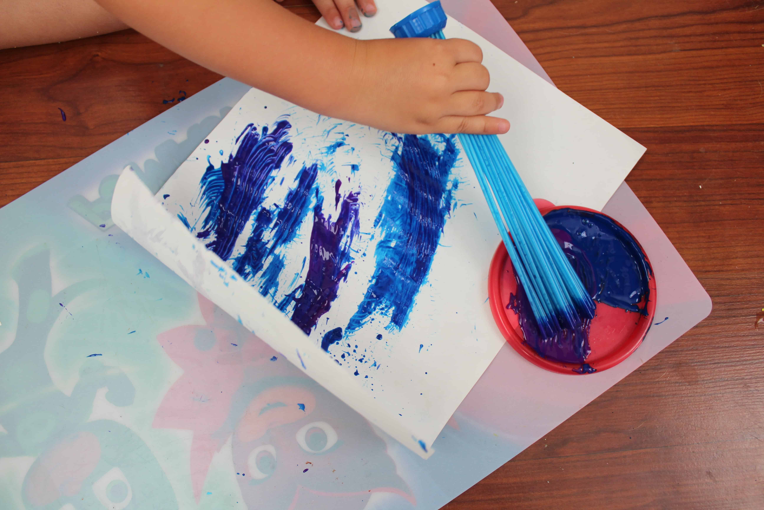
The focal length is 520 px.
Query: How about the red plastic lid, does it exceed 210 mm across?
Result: Nope
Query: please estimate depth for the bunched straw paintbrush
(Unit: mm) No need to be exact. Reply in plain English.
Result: Close to 271 mm.
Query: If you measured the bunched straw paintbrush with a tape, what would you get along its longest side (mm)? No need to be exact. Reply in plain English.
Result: 181 mm.
